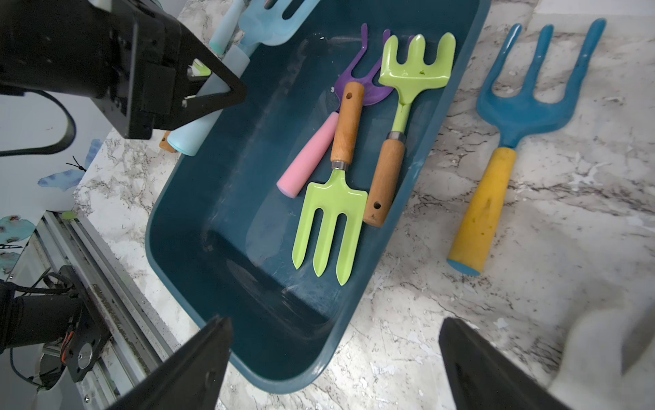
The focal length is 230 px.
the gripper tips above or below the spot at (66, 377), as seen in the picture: Above.
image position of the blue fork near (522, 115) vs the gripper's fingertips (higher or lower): Higher.
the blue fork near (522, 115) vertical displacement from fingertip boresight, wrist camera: Up by 63 mm.
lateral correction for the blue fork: Right.
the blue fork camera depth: 196 mm.
